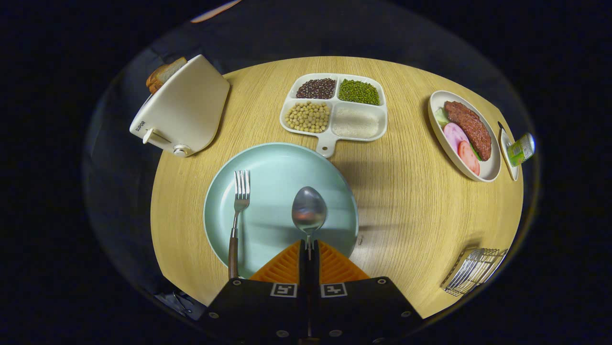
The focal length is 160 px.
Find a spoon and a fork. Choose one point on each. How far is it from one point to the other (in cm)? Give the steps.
Spoon: pixel (313, 202), depth ≈ 18.1 cm
Fork: pixel (241, 175), depth ≈ 21.2 cm
Offset across the image ≈ 11.1 cm
Depth offset = 21.2 − 18.1 = 3.1 cm
Total distance = √(offset across the image² + depth offset²) = √(11.1² + 3.1²) = 11.5 cm
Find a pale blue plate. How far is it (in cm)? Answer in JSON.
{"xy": [288, 168], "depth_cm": 20.6}
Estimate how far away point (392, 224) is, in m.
0.174
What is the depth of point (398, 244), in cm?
16.5
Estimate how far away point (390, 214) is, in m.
0.178
